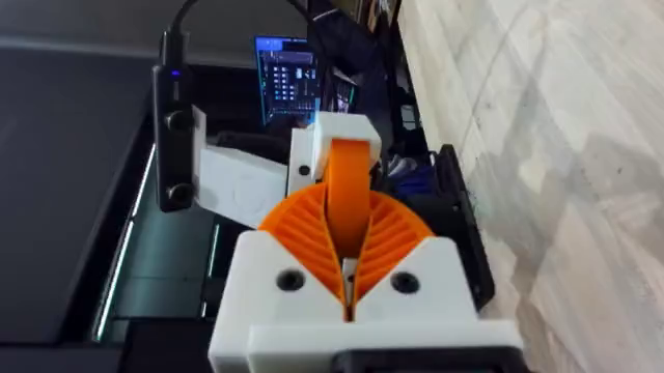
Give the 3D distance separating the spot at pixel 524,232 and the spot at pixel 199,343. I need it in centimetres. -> I'd say 151.6 centimeters.
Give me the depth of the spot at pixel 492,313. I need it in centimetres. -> Somewhere near 36.4 centimeters.
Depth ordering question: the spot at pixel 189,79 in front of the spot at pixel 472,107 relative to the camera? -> yes
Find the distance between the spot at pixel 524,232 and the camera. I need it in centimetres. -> That's 31.9 centimeters.
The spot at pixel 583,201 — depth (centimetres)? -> The spot at pixel 583,201 sits about 25.4 centimeters away.
